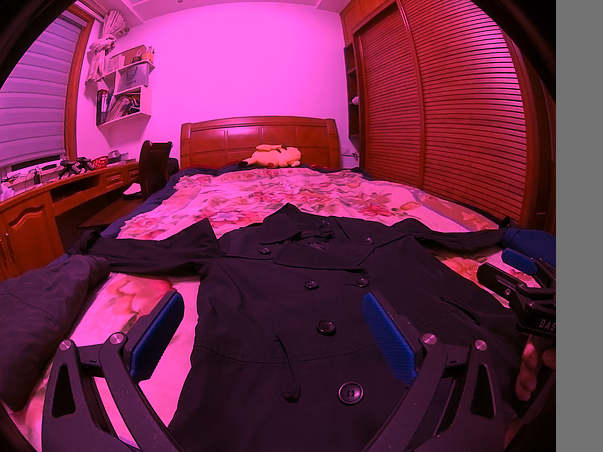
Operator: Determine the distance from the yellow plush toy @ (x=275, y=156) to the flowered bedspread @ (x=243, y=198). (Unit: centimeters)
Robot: 83.2 cm
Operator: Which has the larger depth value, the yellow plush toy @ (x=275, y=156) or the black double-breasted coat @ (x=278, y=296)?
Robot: the yellow plush toy
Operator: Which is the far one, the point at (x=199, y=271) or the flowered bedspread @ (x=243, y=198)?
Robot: the flowered bedspread @ (x=243, y=198)
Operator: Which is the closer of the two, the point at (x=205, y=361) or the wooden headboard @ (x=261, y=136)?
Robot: the point at (x=205, y=361)
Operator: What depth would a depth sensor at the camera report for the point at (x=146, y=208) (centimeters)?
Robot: 86.7 cm
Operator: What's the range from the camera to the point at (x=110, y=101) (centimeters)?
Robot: 130.9 cm
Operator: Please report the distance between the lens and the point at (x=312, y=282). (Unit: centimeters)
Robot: 33.0 cm
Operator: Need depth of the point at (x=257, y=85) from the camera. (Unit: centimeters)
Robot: 166.8 cm
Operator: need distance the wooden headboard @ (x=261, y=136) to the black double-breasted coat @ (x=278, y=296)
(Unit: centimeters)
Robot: 173.6 cm
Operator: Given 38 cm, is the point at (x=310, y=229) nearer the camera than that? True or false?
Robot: false
